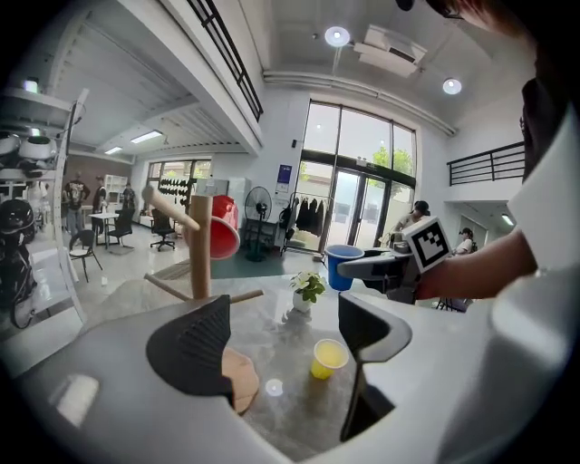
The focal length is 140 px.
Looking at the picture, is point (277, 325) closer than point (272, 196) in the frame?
Yes

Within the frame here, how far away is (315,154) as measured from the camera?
332.2 centimetres

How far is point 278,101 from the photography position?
3020 mm

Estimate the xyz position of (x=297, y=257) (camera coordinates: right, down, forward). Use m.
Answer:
(0.297, 0.694, 3.223)

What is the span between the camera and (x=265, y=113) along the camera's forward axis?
121.75 inches

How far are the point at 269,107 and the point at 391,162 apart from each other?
151.18 inches

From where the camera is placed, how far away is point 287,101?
9.863 ft

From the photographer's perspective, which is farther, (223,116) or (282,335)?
(223,116)

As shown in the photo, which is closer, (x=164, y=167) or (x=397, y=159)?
(x=397, y=159)

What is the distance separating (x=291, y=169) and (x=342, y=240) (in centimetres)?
233.3

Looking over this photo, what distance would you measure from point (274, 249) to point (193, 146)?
3908mm

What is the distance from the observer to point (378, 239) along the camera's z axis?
11.344 ft

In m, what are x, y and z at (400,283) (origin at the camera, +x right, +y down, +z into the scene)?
(0.179, 0.085, 0.167)

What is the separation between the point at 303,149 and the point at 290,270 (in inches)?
119.82

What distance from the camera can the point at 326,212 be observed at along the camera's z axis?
352.6 centimetres

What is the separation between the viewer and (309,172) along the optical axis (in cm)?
344.3

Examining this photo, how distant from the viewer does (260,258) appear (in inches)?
105.51
